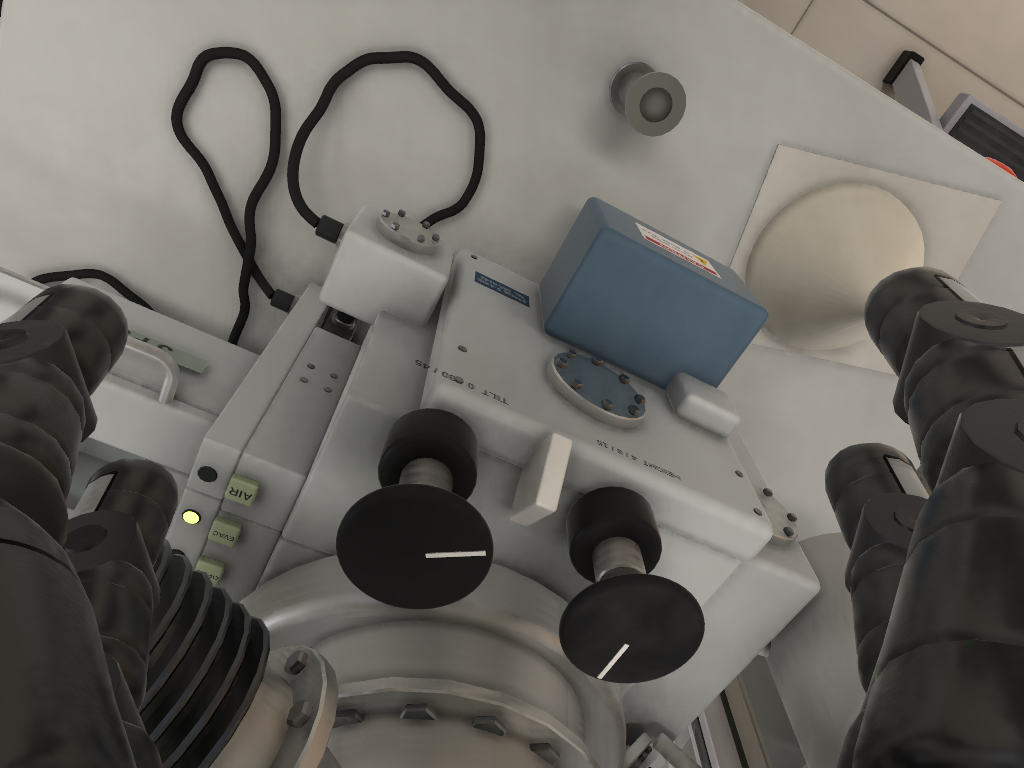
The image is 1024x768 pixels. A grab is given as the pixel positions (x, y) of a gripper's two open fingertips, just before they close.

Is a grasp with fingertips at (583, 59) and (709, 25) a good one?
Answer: No

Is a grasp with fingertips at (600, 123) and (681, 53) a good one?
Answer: Yes

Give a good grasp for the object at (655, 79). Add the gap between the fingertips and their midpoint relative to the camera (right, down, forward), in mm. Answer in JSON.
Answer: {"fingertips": [[620, 138], [674, 57]], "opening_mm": 62, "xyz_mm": [94, -199, 494]}

